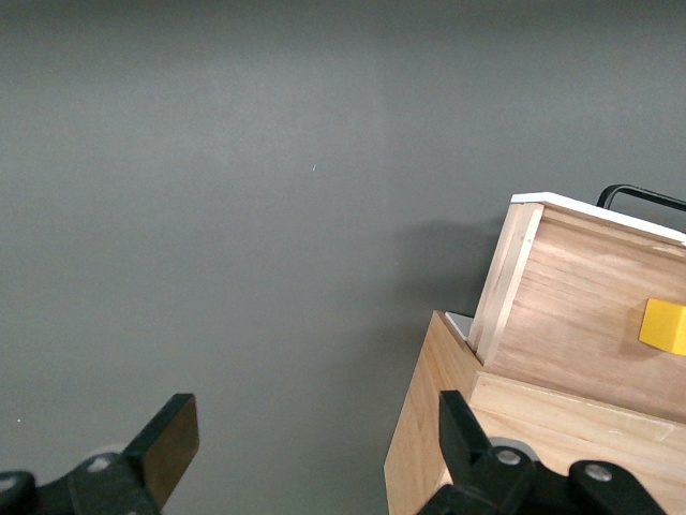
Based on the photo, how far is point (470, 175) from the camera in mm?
548

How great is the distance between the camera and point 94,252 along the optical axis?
573mm

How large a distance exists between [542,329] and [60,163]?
2.111 ft

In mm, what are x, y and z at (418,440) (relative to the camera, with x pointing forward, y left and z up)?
(492, -86, -212)

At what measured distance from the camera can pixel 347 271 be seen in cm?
57.4

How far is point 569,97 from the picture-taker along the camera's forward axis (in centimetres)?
52.9

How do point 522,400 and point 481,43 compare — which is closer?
point 522,400

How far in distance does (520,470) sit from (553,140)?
538 mm

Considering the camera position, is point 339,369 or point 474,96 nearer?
point 474,96

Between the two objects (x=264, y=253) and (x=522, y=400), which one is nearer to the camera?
(x=522, y=400)

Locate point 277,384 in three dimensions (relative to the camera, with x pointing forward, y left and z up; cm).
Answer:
(60.6, 10.1, -17.9)

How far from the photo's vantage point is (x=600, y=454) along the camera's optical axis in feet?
1.270

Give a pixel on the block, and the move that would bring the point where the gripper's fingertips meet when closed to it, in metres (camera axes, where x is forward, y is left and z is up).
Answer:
[665,325], offset (0.271, -0.347, -0.005)

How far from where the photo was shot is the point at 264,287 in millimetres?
579

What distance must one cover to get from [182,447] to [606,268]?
1.520 feet

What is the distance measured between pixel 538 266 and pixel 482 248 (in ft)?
0.391

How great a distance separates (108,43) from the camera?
52.3cm

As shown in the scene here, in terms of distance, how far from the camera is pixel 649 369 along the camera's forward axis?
18.43 inches
